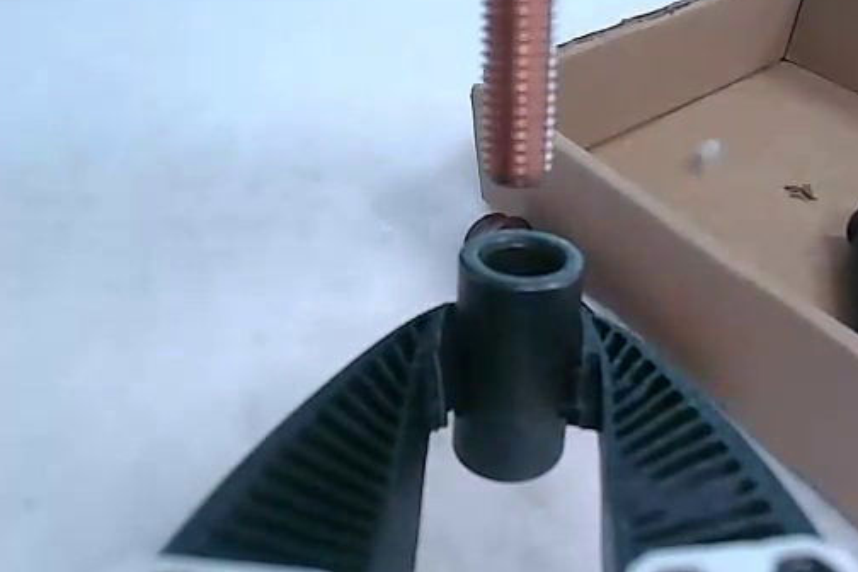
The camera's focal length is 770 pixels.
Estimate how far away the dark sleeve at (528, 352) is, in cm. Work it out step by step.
Physical size ≈ 2.1 cm
Edges: (452, 349), (583, 355)
Apparent size = √((583 - 452)² + (355 - 349)²) = 131 px
Depth = focal length · physical size / apparent size = 770 · 2.1 / 131 = 12.3 cm
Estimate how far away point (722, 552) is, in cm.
8.1
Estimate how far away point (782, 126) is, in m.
0.284
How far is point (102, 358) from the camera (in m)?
0.215
